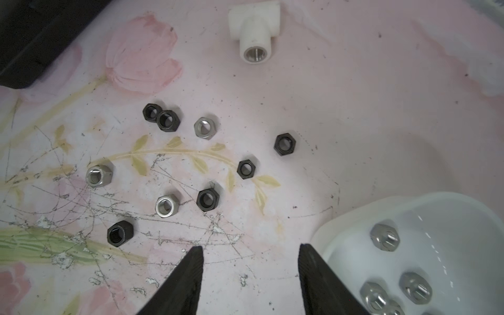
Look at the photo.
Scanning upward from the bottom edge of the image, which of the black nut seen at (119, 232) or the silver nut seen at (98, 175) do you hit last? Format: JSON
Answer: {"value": "the silver nut"}
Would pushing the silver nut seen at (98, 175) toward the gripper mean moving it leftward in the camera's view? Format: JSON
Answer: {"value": "no"}
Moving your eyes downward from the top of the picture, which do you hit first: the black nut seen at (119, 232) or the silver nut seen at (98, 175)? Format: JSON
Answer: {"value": "the silver nut"}
